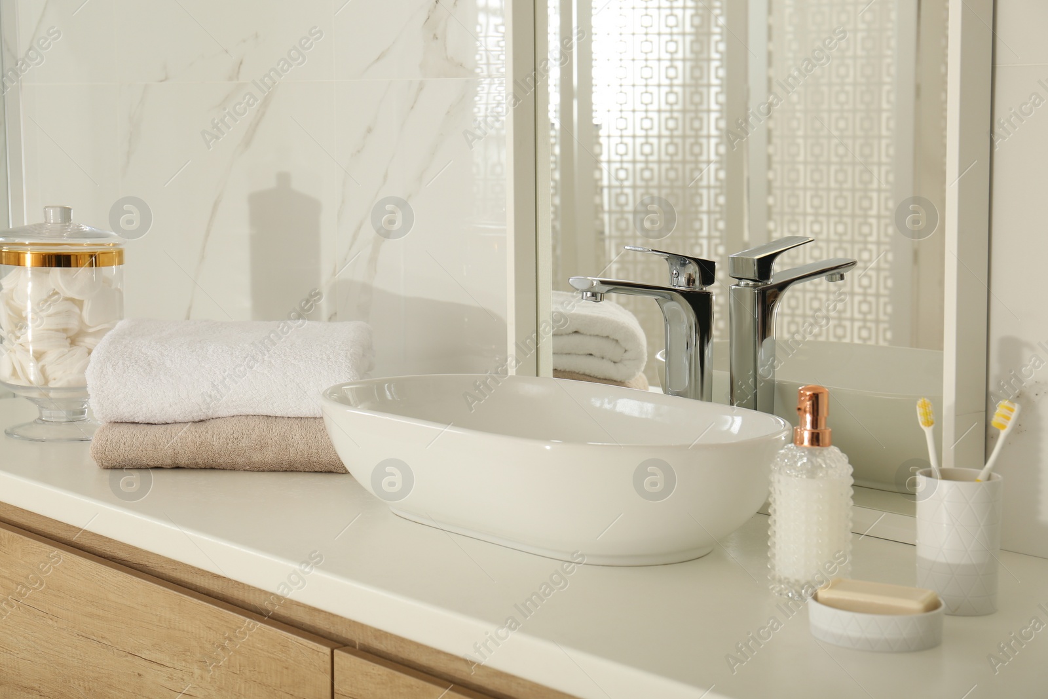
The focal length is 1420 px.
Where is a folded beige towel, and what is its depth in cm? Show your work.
Position in the image: (219, 445)
Opposite edges: (92, 445), (333, 447)
Size in the image = √((333 − 92)² + (447 − 445)²) = 241 px
Real size ≈ 26.0 cm
Distance from the camera = focal length × real size ÷ size in the image = 1420 × 26.0 ÷ 241 = 153.2 cm
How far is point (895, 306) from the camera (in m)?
1.299
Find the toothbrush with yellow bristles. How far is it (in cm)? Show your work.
Position in the image: (1005, 429)
Opposite edges: (983, 480), (1011, 401)
Size in the image = √((1011 − 983)² + (480 − 401)²) = 84 px
Real size ≈ 6.7 cm
Distance from the camera = focal length × real size ÷ size in the image = 1420 × 6.7 ÷ 84 = 113.3 cm
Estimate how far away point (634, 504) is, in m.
1.172
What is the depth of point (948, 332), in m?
1.242
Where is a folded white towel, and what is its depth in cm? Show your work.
Position in the image: (221, 368)
Opposite edges: (87, 378), (370, 358)
Size in the image = √((370 − 87)² + (378 − 358)²) = 284 px
Real size ≈ 30.7 cm
Distance from the camera = focal length × real size ÷ size in the image = 1420 × 30.7 ÷ 284 = 153.5 cm
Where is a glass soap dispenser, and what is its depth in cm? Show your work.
Position in the image: (810, 505)
Opposite edges: (804, 599), (817, 386)
Size in the image = √((817 − 804)² + (599 − 386)²) = 213 px
Real size ≈ 17.4 cm
Distance from the camera = focal length × real size ÷ size in the image = 1420 × 17.4 ÷ 213 = 116.0 cm
